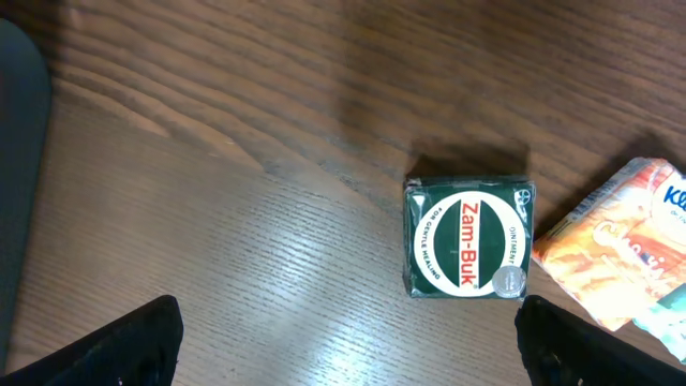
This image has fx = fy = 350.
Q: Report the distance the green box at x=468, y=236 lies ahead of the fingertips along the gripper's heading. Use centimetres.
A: Something like 7.7 centimetres.
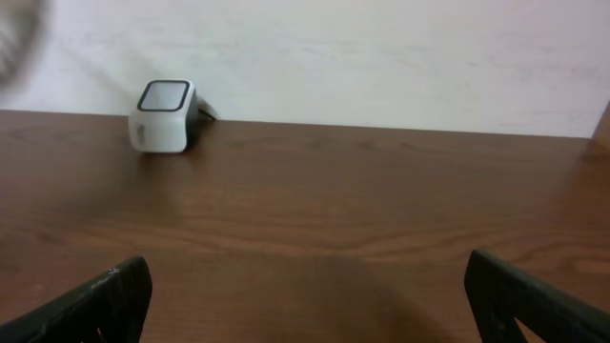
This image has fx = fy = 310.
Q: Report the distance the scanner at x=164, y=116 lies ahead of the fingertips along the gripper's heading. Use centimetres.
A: Something like 38.3 centimetres.
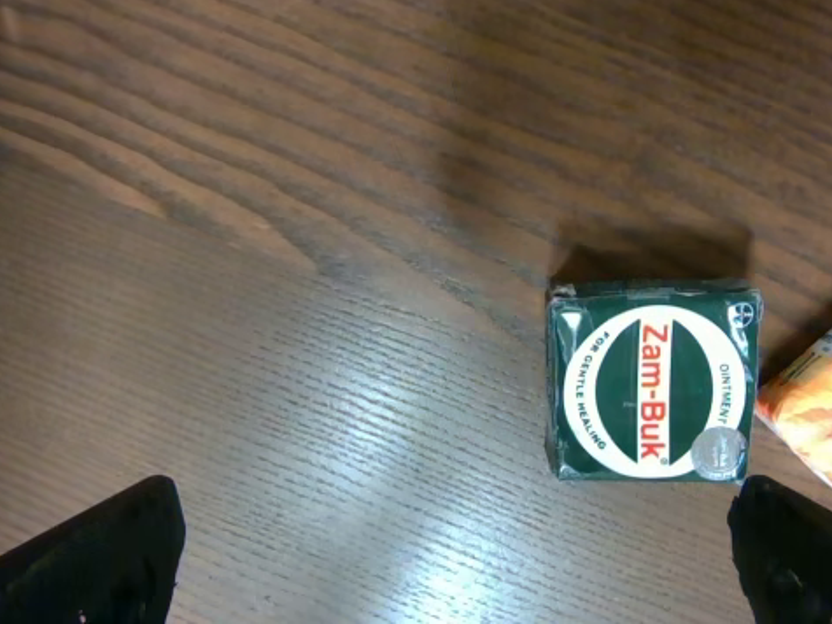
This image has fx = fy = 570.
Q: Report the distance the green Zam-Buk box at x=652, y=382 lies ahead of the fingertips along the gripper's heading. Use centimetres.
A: Something like 7.6 centimetres.
